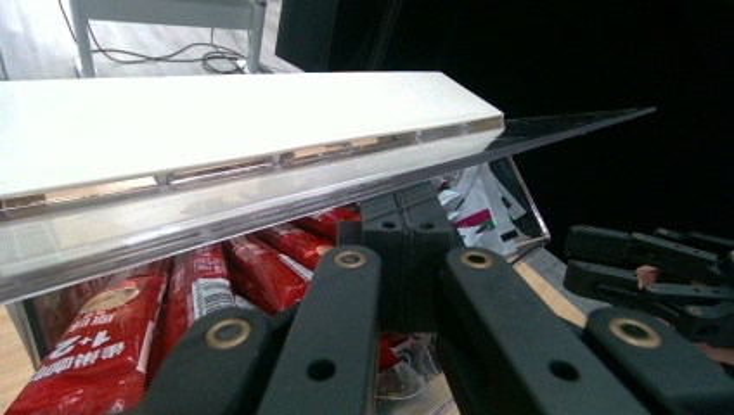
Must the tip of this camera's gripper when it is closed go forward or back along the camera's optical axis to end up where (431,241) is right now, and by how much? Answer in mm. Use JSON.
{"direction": "back", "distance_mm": 23}

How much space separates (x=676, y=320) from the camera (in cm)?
21.8

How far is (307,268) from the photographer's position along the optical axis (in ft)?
0.45

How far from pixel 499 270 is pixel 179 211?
0.260 feet

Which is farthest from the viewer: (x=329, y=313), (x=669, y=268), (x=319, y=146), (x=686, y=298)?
(x=669, y=268)

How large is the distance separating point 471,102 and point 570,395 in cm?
24.2

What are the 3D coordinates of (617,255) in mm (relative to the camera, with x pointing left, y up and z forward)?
(-188, -35, 280)

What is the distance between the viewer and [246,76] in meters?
0.19

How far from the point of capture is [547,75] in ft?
3.58

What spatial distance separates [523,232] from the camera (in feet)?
0.85

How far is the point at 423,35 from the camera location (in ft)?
4.52

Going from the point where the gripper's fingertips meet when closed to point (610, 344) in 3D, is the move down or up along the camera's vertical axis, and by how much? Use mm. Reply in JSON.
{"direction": "down", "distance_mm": 18}

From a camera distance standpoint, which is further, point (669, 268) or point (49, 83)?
point (669, 268)

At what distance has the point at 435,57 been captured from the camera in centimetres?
136.5

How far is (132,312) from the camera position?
109 mm

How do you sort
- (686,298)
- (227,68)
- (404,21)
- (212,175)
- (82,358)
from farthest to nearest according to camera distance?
(227,68), (404,21), (686,298), (212,175), (82,358)

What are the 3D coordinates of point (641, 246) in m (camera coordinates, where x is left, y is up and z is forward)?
(-0.202, -0.028, 0.275)

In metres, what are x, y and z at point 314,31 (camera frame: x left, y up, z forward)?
(0.259, 0.860, 1.830)

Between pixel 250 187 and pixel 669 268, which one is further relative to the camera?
pixel 669 268

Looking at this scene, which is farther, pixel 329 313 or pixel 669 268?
pixel 669 268

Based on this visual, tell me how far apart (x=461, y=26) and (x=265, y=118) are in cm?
127.6

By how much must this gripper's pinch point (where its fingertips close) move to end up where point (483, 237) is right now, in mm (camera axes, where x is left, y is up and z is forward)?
(-63, -17, 125)

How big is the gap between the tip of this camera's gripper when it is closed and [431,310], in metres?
0.03

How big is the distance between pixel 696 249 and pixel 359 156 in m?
0.26

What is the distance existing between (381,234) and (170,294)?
87mm

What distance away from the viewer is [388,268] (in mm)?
90

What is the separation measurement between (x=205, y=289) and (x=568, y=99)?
119.3 cm
